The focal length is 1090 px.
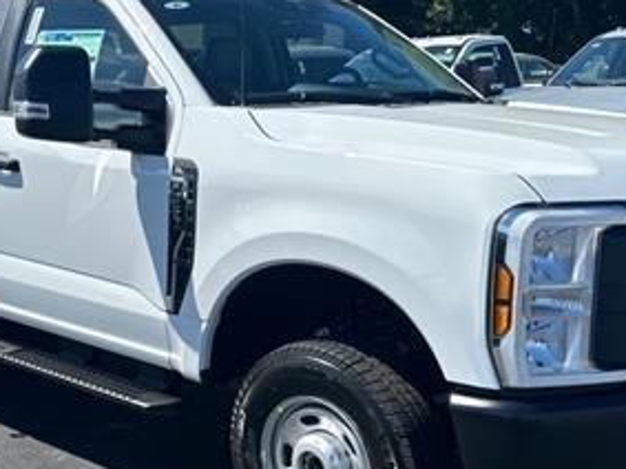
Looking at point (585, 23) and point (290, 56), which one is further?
point (585, 23)

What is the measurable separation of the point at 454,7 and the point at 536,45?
3529mm

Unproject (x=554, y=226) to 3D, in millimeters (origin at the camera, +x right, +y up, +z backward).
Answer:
(658, 18, -3044)

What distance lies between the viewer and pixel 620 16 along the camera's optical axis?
36.8 metres

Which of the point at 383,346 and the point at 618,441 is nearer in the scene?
the point at 618,441

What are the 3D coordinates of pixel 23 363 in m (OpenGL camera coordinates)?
(-1.23, -0.55, -4.53)

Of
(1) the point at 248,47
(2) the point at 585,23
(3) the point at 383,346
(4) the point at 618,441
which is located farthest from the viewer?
(2) the point at 585,23

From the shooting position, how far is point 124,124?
4044 mm

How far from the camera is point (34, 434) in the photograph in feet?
17.0

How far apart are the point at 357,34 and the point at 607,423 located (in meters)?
2.49

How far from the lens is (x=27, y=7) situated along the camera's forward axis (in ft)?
16.0

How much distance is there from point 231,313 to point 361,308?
50 cm

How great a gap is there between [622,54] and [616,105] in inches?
75.6

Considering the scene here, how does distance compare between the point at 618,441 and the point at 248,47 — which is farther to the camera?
the point at 248,47

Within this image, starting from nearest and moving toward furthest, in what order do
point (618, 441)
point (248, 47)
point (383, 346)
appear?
point (618, 441)
point (383, 346)
point (248, 47)

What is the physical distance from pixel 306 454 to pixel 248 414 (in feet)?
0.80

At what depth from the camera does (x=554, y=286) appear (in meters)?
3.05

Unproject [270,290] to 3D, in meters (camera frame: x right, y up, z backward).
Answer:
(-0.15, -0.20, -3.93)

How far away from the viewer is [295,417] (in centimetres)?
369

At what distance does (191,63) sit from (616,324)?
189 centimetres

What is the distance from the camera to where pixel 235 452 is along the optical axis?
381 centimetres

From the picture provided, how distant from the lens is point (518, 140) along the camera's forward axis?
135 inches

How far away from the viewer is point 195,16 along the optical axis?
445cm
